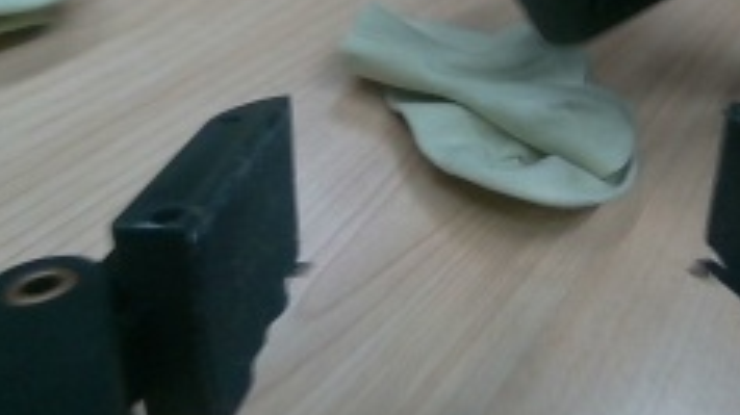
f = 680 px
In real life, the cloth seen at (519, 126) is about 9.1 cm long.
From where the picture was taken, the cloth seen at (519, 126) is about 19.8 cm away.
